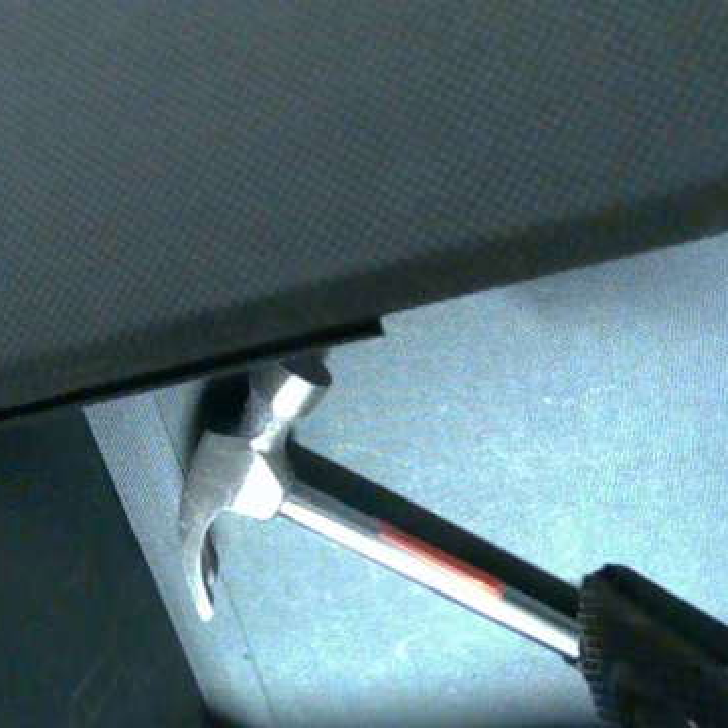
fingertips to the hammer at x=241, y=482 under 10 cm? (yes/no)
Yes
